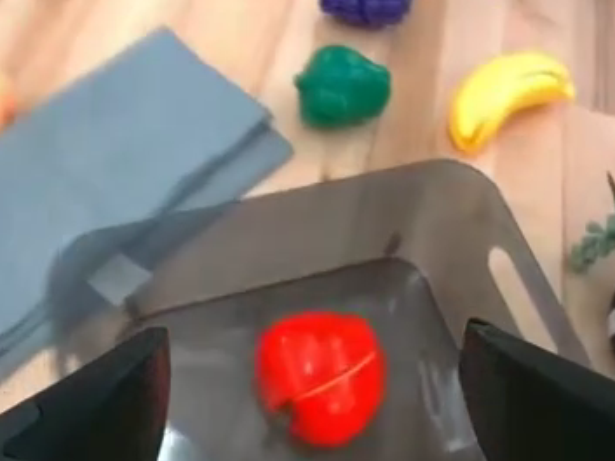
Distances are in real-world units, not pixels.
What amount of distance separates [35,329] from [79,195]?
3.08 inches

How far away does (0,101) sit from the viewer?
31.0 cm

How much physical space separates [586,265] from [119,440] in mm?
324

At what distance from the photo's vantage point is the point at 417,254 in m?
0.318

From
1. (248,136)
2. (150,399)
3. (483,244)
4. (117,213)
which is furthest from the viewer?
(248,136)

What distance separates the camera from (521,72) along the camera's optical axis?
1.216ft

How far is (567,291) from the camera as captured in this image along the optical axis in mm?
333

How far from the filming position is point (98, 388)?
0.074 meters

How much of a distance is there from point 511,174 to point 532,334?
0.474 ft

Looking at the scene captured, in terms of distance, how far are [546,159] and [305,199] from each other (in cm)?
20.1

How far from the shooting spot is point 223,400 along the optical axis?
0.902 feet

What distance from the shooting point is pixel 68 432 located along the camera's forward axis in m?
0.062

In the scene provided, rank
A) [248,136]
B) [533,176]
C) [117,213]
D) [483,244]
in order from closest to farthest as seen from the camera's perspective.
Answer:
1. [483,244]
2. [117,213]
3. [248,136]
4. [533,176]

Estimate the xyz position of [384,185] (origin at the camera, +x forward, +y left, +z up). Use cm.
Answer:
(26.5, -3.4, 2.1)

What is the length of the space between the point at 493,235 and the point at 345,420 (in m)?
0.107

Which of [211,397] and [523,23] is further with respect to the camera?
[523,23]

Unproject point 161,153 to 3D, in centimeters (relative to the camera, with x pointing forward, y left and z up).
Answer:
(32.5, 8.6, 4.5)

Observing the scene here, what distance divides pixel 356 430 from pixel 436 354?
0.272 feet

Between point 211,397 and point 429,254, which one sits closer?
point 211,397

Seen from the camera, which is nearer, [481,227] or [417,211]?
[481,227]

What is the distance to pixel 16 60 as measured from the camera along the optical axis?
358mm

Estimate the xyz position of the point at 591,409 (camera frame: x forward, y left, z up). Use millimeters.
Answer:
(71, -35, -22)

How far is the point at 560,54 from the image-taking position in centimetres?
42.8
